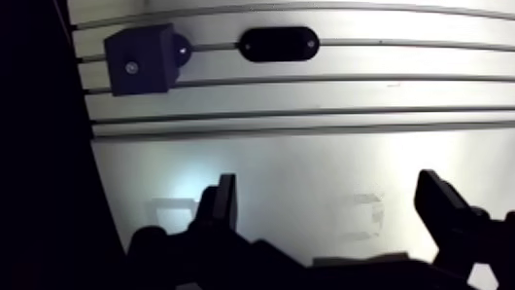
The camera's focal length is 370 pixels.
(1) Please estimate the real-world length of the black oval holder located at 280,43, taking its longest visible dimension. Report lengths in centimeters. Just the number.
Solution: 11.1
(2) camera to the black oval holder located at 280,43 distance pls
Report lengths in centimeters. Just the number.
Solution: 47.0
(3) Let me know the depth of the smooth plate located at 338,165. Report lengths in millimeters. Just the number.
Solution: 552
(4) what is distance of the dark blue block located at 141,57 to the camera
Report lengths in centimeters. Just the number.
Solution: 42.5
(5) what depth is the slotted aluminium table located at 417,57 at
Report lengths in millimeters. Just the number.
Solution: 487
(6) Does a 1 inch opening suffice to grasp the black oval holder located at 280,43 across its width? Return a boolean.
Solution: False
